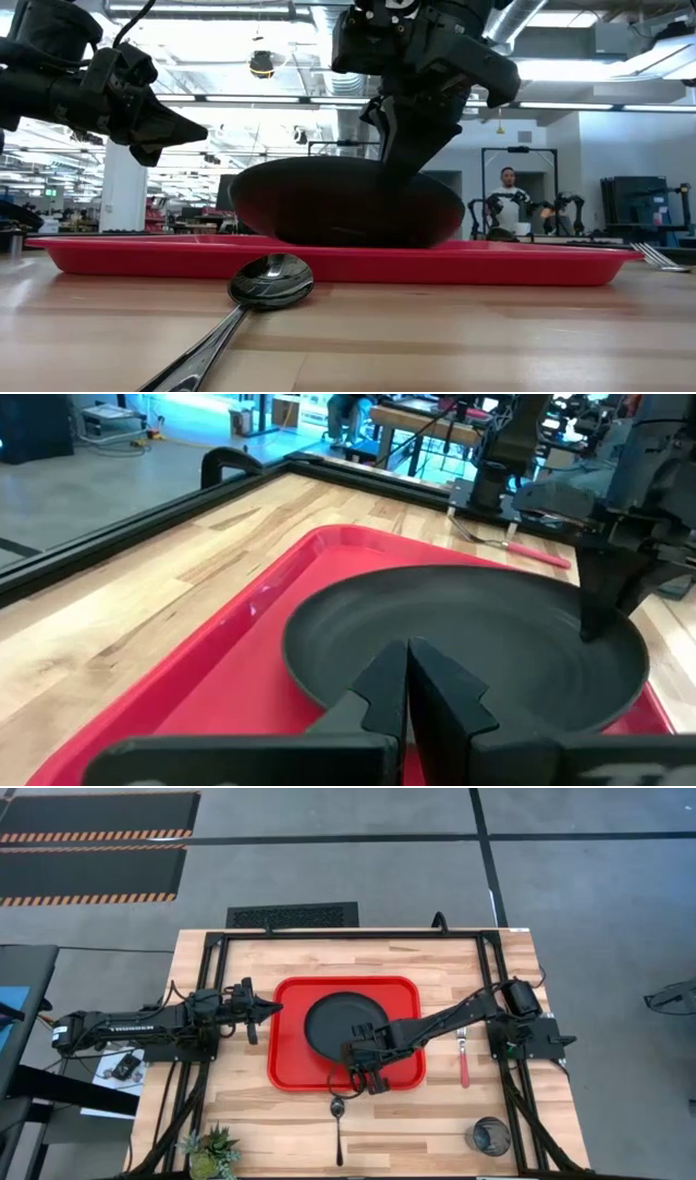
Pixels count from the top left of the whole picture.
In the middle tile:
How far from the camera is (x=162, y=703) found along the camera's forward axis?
25.3 cm

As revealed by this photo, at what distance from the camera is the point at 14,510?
88.24 inches

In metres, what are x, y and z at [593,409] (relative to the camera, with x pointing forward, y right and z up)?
(1.678, 1.073, 0.792)

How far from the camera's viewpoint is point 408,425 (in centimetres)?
186.2

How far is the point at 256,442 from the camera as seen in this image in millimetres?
3943

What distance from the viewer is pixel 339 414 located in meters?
3.61

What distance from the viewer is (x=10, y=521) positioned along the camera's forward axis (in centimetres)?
212.9

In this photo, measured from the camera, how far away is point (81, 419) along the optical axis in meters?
3.40

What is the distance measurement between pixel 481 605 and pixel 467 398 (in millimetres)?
1802

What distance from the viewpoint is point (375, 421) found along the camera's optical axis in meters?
1.90

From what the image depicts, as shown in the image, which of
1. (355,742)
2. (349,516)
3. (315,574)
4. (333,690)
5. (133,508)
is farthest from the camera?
(133,508)

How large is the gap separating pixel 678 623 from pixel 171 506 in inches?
25.38

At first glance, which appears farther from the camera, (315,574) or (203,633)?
(315,574)

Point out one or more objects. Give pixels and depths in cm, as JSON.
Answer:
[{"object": "plate", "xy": [463, 625], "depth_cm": 37.2}]

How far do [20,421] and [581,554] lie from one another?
11.786 feet

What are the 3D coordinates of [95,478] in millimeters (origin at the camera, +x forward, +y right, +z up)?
(2812, -1730, 766)

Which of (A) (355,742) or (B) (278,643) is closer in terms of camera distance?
(A) (355,742)

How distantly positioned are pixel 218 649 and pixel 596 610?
28.8 centimetres
